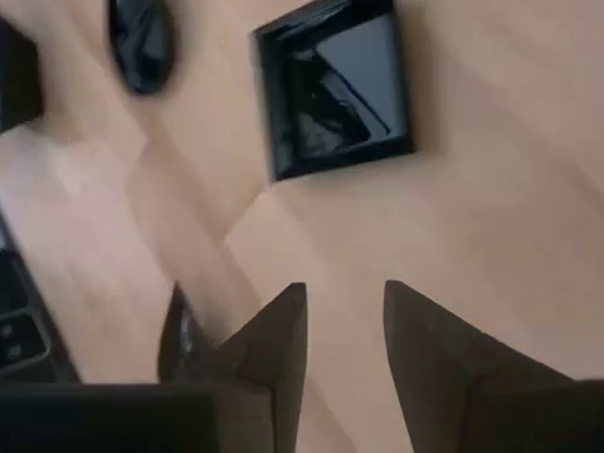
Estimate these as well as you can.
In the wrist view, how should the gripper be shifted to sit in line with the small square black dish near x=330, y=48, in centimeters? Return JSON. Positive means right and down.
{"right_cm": 0, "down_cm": -7}
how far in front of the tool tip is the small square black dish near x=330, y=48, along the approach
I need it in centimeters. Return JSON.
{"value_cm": 6}
